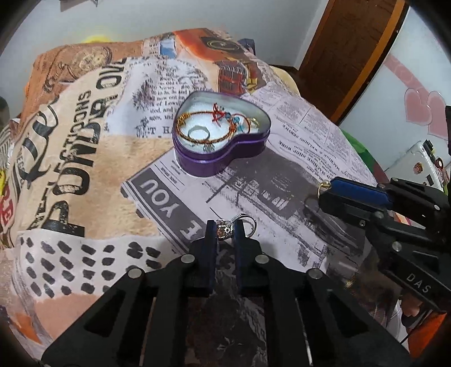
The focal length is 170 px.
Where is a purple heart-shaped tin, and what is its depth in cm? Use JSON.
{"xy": [223, 147], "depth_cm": 14.2}
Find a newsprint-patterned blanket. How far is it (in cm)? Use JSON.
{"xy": [84, 158], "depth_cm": 12.0}
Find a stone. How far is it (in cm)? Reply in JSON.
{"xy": [225, 230], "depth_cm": 13.0}
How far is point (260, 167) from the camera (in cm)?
17.0
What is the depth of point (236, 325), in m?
0.086
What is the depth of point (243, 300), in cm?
10.0
